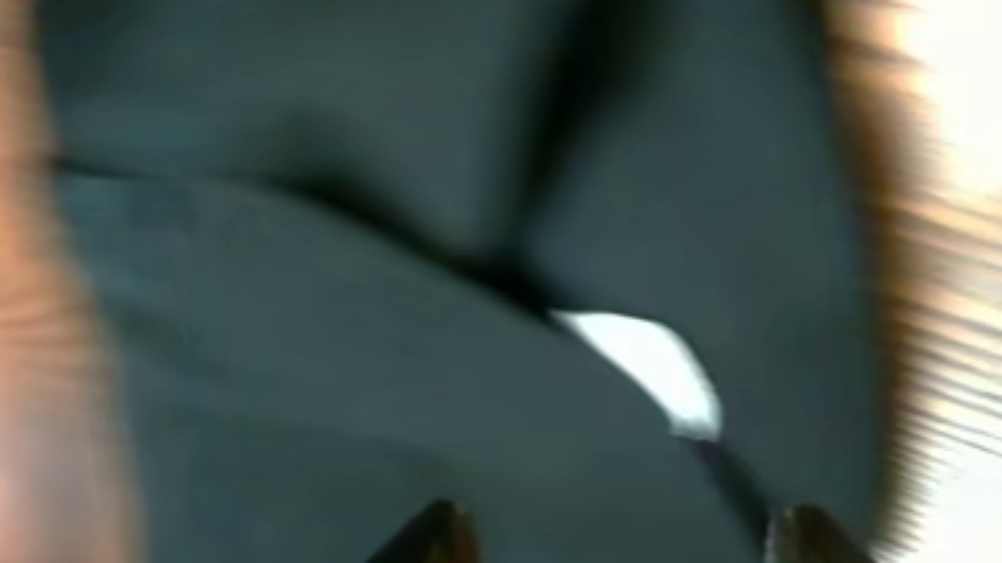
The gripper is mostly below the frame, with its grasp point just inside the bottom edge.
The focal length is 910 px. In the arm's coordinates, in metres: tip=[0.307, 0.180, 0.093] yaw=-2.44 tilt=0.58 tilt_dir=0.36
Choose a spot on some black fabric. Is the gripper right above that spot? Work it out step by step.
Black fabric: at (432, 49)
Going straight down, the gripper lands at: (891, 292)
Offset right in the image ~ -0.090 m
Offset up in the image ~ 0.044 m
Image right, in the arm's axes = (cos(yaw), sin(yaw)) = (cos(-2.44), sin(-2.44)) = (-0.764, -0.645)
Image up, in the arm's axes = (-sin(yaw), cos(yaw)) = (0.645, -0.764)
Move = offset right * image right + offset up * image up = -0.090 * (-0.764, -0.645) + 0.044 * (0.645, -0.764) = (0.097, 0.024) m
Goal = tip + move = (0.307, 0.180) + (0.097, 0.024) = (0.404, 0.204) m
Distance to move = sqrt(0.097**2 + 0.024**2) = 0.100 m
Lined up (within 0.02 m)? 0.100 >= 0.02, so no
